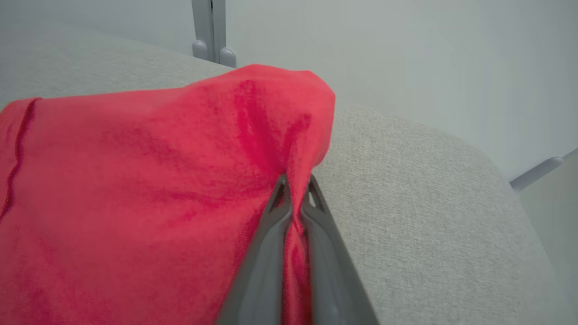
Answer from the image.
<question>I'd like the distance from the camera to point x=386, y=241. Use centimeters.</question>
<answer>approximately 16.9 cm</answer>
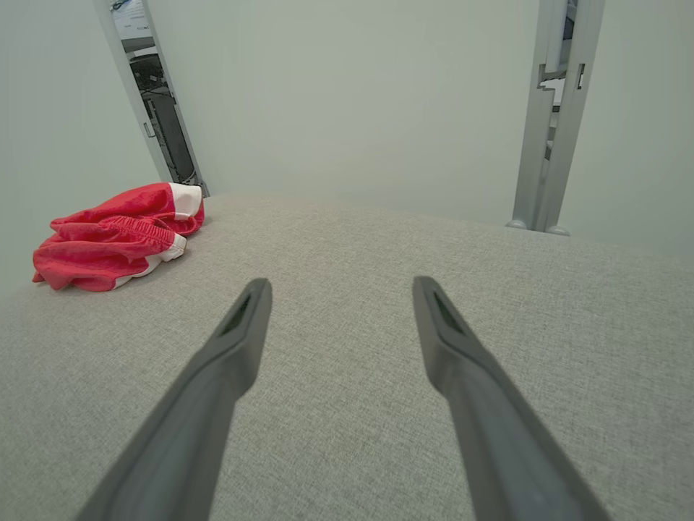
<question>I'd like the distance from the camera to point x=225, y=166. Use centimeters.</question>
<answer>approximately 107.5 cm</answer>
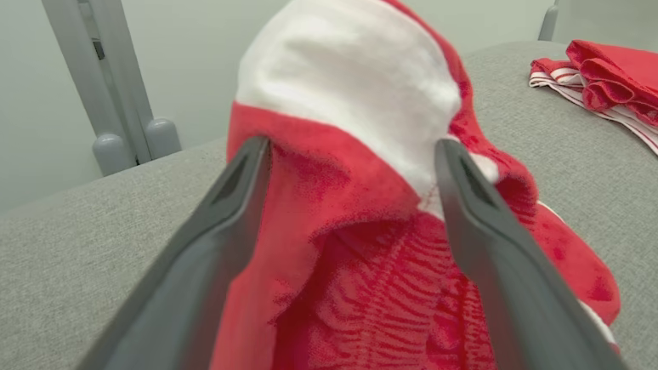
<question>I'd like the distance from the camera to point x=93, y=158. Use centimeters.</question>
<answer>approximately 57.1 cm</answer>
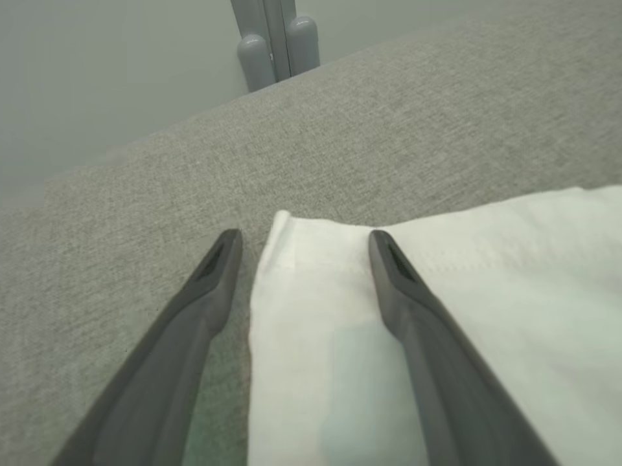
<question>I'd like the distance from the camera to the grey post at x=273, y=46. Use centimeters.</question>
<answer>approximately 38.9 cm</answer>
